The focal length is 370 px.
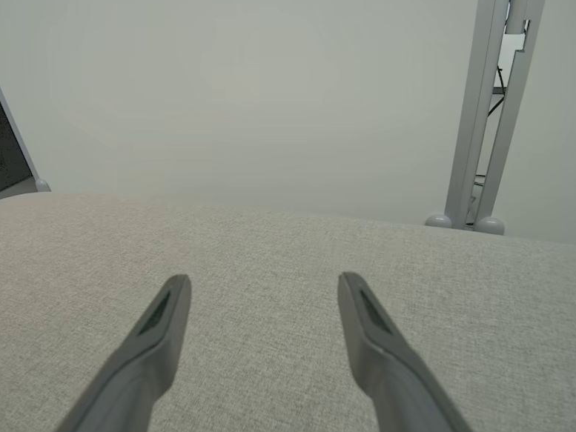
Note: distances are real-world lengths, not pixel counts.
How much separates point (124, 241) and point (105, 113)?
0.548m

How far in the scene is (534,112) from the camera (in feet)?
1.659

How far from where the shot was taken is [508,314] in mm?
209

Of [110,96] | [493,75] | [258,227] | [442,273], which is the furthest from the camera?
[110,96]

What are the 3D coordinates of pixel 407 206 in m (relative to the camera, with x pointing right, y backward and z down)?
(0.191, -0.615, -0.014)

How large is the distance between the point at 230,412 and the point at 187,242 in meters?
0.178

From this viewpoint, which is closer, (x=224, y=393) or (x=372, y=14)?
(x=224, y=393)

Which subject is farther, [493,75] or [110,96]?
[110,96]

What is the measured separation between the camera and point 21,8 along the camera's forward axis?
70.4 centimetres

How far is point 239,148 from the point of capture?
67.6cm

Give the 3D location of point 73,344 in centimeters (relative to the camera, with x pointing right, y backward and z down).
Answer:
(-12.7, -19.9, 7.6)

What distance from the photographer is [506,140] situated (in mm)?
531

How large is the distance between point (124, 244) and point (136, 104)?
49.7 cm

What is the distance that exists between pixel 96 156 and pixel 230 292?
0.734 metres

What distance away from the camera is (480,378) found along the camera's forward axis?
168 millimetres

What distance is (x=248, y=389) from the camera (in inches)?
6.55

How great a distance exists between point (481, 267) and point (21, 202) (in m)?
0.538

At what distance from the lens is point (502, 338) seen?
0.629 feet

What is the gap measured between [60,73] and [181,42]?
0.318 meters

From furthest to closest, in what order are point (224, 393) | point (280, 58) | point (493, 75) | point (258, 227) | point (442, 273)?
point (280, 58)
point (493, 75)
point (258, 227)
point (442, 273)
point (224, 393)

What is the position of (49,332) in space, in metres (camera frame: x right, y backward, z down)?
(-0.149, -0.210, 0.072)

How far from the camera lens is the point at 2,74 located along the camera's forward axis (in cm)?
80.6
